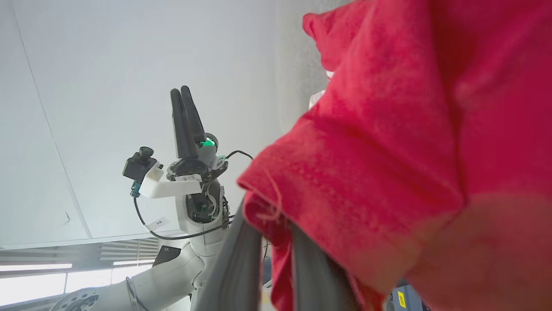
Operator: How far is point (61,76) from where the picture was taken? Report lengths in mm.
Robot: Approximately 643 mm.
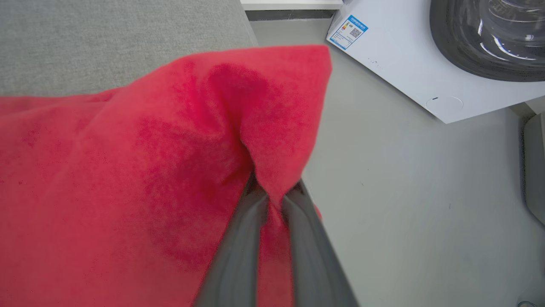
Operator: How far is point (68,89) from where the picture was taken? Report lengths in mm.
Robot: Approximately 136 mm.
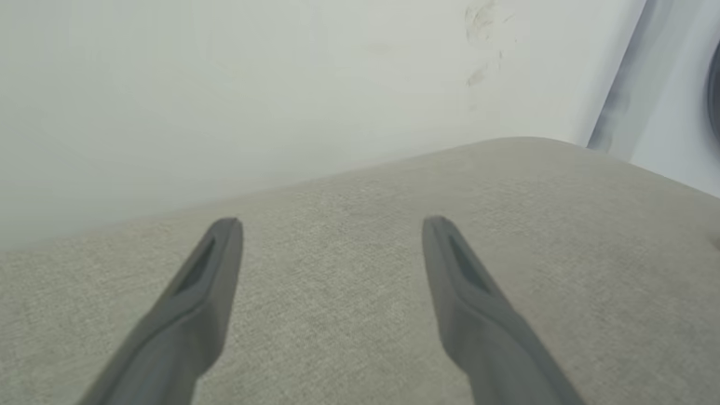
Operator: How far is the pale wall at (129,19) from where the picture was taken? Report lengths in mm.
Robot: Approximately 391 mm.
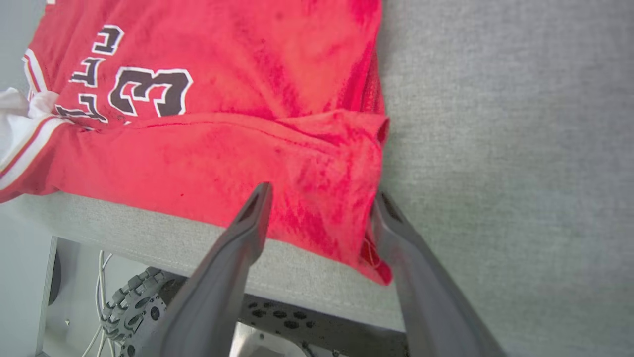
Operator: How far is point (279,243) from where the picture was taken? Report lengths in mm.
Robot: Approximately 147 mm.
